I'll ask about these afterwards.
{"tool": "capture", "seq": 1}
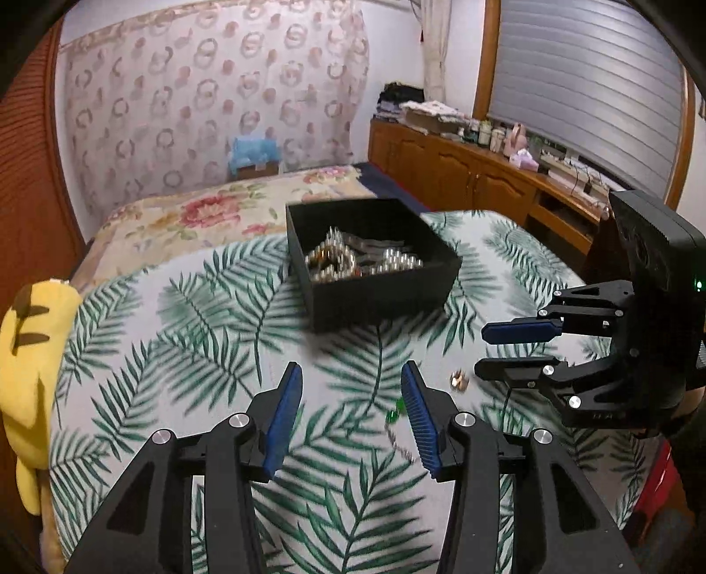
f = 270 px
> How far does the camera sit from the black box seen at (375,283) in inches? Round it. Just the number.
8
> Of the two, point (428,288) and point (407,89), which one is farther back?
point (407,89)
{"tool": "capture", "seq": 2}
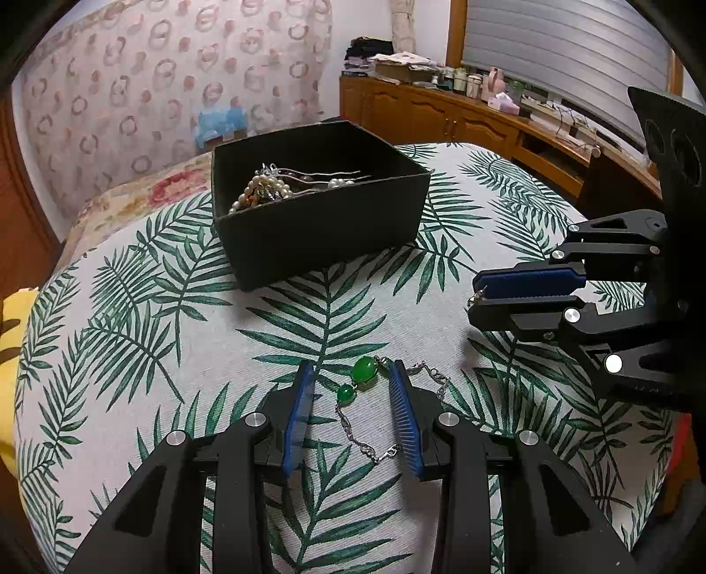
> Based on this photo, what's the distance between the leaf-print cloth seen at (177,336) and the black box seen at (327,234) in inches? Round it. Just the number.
4
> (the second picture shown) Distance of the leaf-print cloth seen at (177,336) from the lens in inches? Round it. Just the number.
5
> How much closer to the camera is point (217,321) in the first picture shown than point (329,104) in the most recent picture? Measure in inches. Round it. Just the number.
62
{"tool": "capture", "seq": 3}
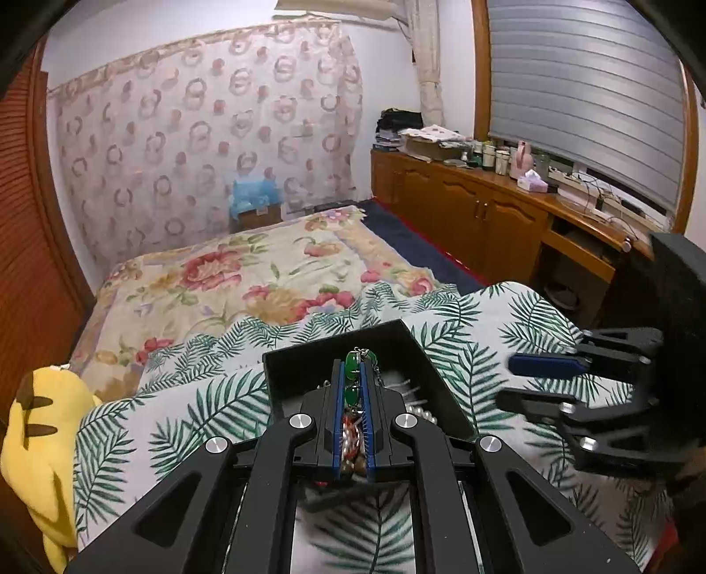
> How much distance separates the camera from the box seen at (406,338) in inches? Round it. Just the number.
9
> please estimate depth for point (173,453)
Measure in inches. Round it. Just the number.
7
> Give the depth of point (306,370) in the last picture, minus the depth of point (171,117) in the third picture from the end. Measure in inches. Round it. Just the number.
-38
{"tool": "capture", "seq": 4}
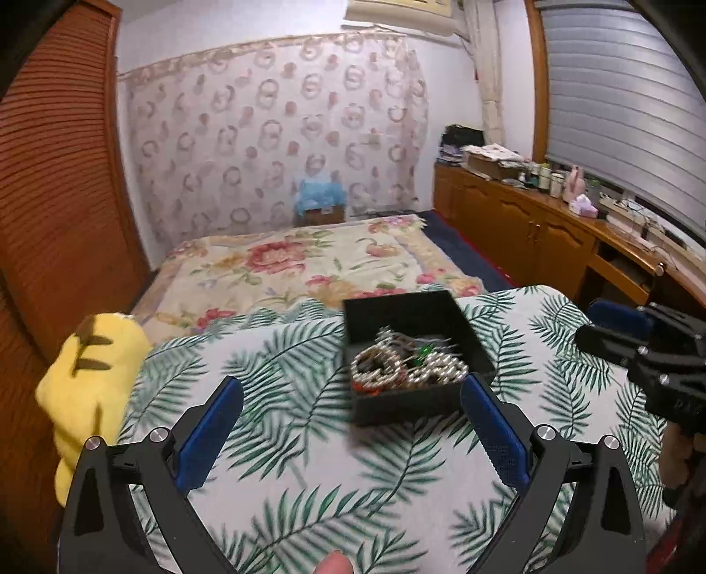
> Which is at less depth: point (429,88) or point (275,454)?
point (275,454)
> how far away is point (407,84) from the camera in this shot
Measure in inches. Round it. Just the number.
62
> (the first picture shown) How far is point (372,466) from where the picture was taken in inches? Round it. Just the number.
6
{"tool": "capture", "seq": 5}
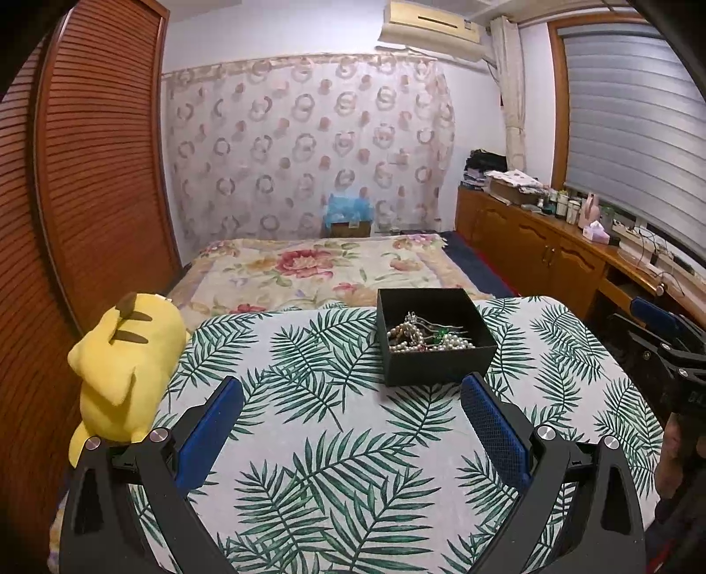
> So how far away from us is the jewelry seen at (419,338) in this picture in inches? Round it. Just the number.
13
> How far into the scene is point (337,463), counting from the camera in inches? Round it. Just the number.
9
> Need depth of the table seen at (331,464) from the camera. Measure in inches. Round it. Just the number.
9
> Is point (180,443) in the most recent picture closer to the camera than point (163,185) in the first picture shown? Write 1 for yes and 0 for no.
1
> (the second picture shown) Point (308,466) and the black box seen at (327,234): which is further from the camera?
black box seen at (327,234)
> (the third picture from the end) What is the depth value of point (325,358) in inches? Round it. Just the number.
9
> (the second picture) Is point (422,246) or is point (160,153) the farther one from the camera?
point (160,153)
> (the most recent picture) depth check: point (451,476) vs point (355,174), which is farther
point (355,174)
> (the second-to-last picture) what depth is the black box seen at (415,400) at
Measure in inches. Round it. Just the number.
8
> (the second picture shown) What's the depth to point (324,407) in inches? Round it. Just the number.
5
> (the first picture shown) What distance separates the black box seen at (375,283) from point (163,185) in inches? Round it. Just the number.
81
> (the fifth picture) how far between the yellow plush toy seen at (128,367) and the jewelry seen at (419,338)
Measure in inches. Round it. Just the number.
21
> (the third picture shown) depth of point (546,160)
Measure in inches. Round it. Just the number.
44
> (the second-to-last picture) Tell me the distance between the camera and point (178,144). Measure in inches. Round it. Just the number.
56
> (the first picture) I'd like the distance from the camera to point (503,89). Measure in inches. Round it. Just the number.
49
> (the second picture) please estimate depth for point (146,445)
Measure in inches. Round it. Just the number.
4
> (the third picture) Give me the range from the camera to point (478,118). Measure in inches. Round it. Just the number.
56
